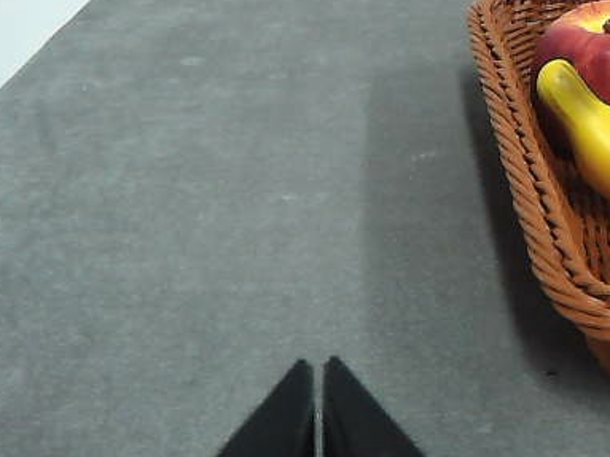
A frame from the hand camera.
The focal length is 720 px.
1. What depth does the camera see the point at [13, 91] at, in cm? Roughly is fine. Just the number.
51
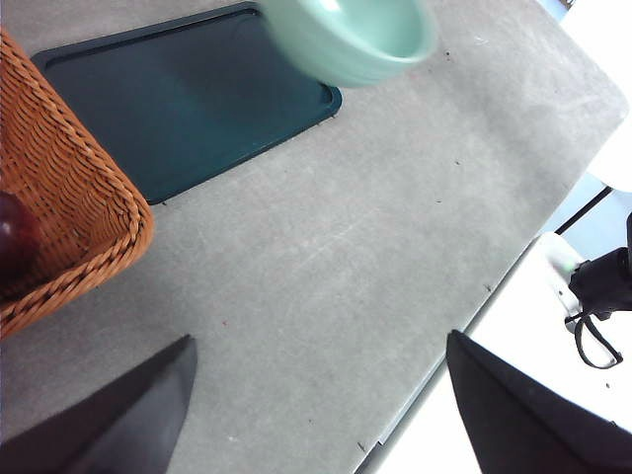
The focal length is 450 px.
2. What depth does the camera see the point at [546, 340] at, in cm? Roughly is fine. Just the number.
47
